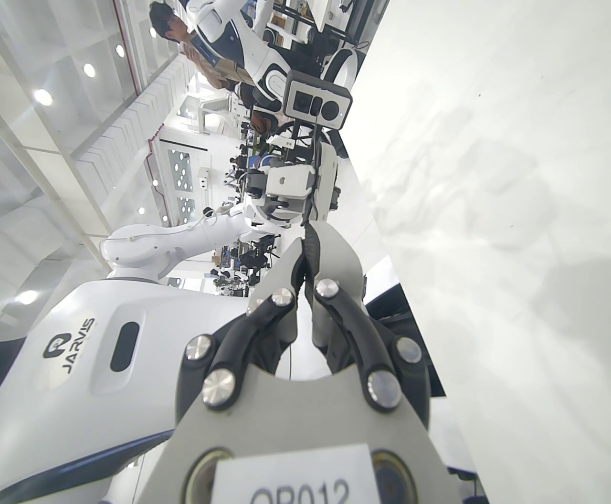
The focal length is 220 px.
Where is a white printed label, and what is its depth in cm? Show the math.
Position in the image: (338, 475)
Edge pixels: (215, 474), (373, 474)
Size in the image = 373 − 215 = 158 px
True size ≈ 3.2 cm
Depth = focal length × true size ÷ size in the image = 220 × 3.2 ÷ 158 = 4.5 cm
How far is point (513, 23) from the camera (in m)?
0.197
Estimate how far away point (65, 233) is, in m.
4.523
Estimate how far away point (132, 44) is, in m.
4.291
